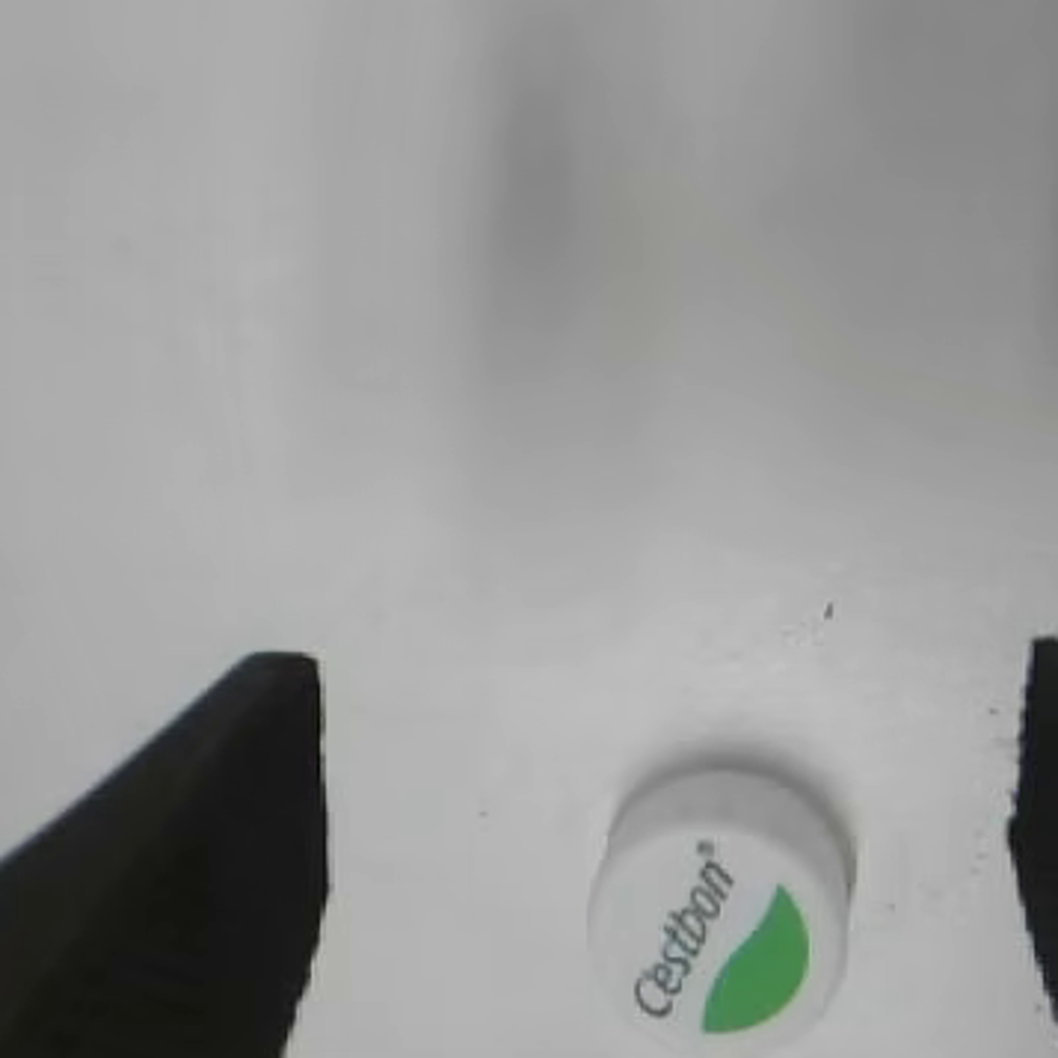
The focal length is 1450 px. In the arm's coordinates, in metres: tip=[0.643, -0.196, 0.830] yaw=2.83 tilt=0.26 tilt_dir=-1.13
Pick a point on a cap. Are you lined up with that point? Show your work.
Cap: pixel (721, 943)
Where the gripper would land: (746, 554)
Error right in the image ≈ -0.001 m
Error up in the image ≈ -0.046 m
Image right, in the arm's axes = (cos(yaw), sin(yaw)) = (cos(2.83), sin(2.83)) = (-0.952, 0.307)
Image up, in the arm's axes = (-sin(yaw), cos(yaw)) = (-0.307, -0.952)
Move = error right × image right + error up × image up = -0.001 × (-0.952, 0.307) + (-0.046) × (-0.307, -0.952) = (0.015, 0.043) m
Goal = tip + move = (0.643, -0.196) + (0.015, 0.043) = (0.658, -0.153) m
Distance to move = √(0.015² + 0.043²) = 0.046 m
Lined up (within 0.02 m)? 0.046 ≥ 0.02, so no
